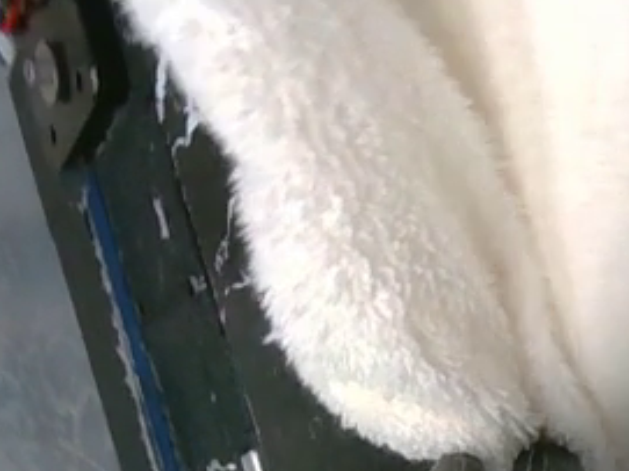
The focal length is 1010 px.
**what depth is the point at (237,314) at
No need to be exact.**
Roughly 27 cm.

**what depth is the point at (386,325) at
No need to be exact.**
Roughly 14 cm.

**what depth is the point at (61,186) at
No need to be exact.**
Roughly 39 cm.

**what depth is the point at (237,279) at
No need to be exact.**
Roughly 26 cm.

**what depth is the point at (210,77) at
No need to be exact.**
Roughly 15 cm.

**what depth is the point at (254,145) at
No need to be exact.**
Roughly 15 cm.

